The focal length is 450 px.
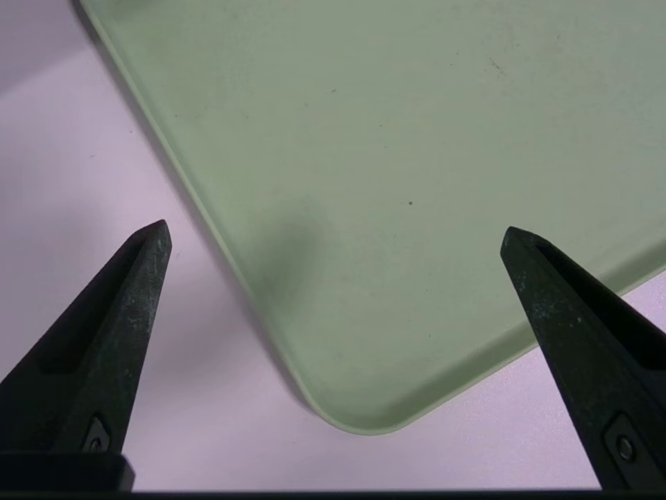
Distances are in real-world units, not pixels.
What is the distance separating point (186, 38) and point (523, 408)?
0.243 metres

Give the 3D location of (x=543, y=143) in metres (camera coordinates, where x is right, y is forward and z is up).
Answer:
(0.103, 0.228, 0.052)

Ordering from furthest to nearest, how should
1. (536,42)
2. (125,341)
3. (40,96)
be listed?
(536,42), (40,96), (125,341)

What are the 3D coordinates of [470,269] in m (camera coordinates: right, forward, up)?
(0.066, 0.224, -0.009)

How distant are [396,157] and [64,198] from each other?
0.520 ft

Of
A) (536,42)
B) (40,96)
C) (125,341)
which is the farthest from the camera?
(536,42)

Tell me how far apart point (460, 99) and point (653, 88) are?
0.100 meters

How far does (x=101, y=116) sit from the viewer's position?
0.663ft

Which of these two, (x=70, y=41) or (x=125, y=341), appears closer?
(x=125, y=341)

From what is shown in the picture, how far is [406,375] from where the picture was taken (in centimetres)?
22.0

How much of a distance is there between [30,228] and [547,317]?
21.2 centimetres

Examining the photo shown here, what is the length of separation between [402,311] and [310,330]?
46mm

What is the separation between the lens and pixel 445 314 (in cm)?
22.2

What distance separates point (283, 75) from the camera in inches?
8.32

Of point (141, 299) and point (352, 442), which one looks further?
point (352, 442)

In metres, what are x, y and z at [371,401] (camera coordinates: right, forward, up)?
(0.018, 0.217, -0.073)

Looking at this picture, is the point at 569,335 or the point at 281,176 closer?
the point at 569,335

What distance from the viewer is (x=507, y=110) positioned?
22.6cm

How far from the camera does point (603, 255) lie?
23.3cm

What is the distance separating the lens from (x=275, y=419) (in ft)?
0.696

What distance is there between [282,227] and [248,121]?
0.053 metres

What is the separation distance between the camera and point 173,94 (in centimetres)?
20.5

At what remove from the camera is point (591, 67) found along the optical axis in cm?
23.2
